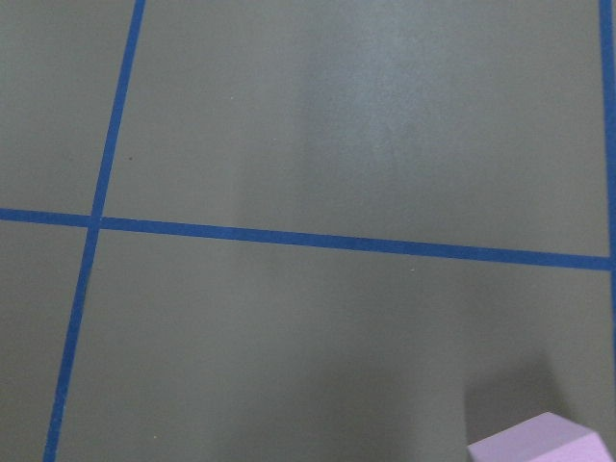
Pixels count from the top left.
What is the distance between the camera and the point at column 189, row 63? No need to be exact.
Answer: Roughly 399 millimetres.
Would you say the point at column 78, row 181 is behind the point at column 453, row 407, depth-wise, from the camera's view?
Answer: Yes.
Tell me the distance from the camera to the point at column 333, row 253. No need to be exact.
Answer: Roughly 355 millimetres.
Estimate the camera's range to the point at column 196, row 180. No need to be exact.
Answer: Roughly 378 millimetres.
